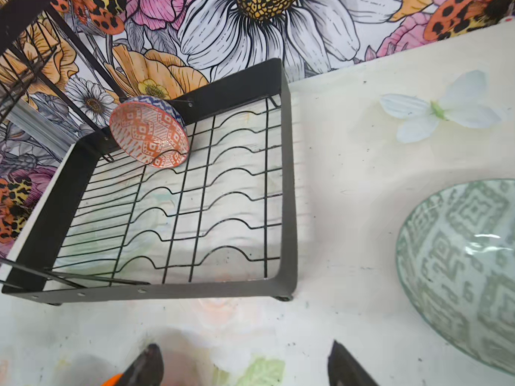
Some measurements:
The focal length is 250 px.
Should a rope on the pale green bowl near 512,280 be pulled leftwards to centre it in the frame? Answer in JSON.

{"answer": "yes"}

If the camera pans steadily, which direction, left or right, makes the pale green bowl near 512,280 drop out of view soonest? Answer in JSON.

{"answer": "left"}

